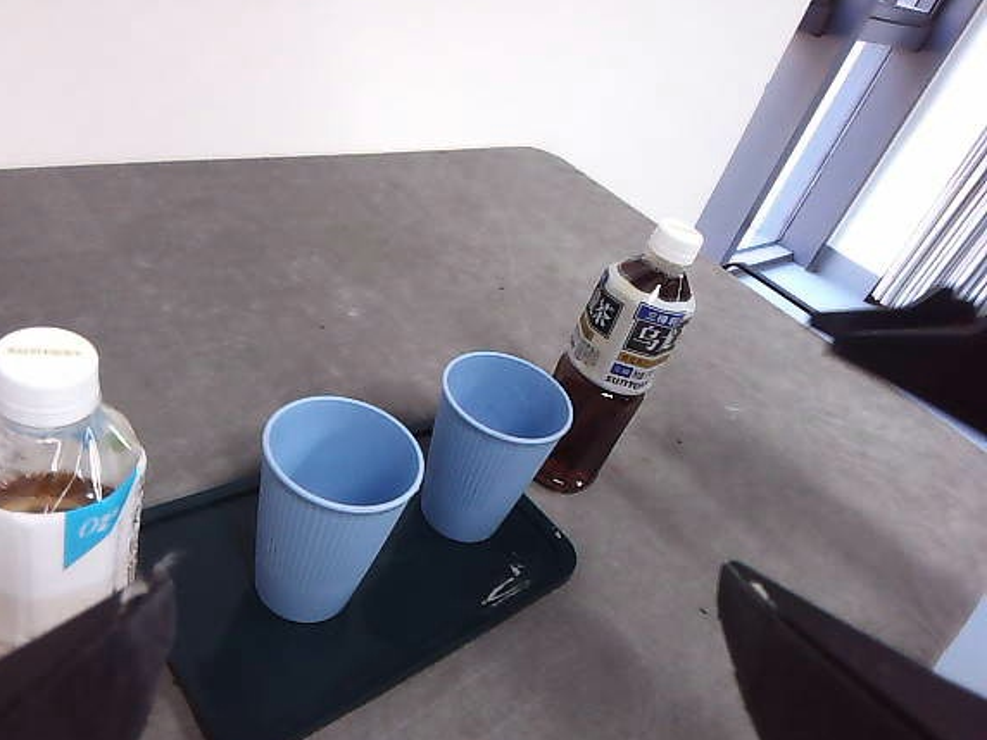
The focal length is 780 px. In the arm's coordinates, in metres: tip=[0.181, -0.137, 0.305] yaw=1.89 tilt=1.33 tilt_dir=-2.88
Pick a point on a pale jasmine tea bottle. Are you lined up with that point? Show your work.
Pale jasmine tea bottle: at (40, 487)
Spot straight below the gripper: below the picture
Offset right in the picture ≈ -0.108 m
Offset up in the picture ≈ 0.102 m
Picture right, in the arm's axes = (cos(yaw), sin(yaw)) = (cos(1.89), sin(1.89)) = (-0.314, 0.949)
Picture up, in the arm's axes = (-sin(yaw), cos(yaw)) = (-0.949, -0.314)
Move = offset right * picture right + offset up * picture up = -0.108 * (-0.314, 0.949) + 0.102 * (-0.949, -0.314) = (-0.063, -0.135) m
Target = tip + move = (0.181, -0.137) + (-0.063, -0.135) = (0.118, -0.272) m
Length of the move = sqrt((-0.063)^2 + (-0.135)^2) = 0.149 m
Lined up (within 0.02 m)? 0.149 >= 0.02, so no
